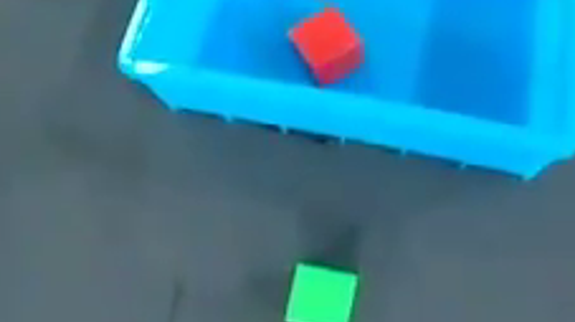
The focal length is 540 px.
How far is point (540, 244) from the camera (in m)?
0.287
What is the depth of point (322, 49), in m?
0.282
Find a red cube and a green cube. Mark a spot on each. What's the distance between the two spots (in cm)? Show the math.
Red cube: pixel (325, 41), depth ≈ 28.3 cm
Green cube: pixel (320, 297), depth ≈ 25.8 cm
Gap in the image plane ≈ 13.2 cm
Depth gap = 28.3 - 25.8 = 2.5 cm
Total distance = √(gap in the image plane² + depth gap²) = √(13.2² + 2.5²) = 13.4 cm
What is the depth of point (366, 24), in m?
0.318
